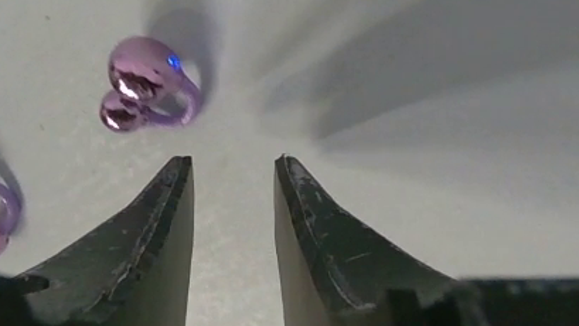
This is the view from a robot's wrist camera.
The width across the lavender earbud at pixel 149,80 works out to 2.1 cm.
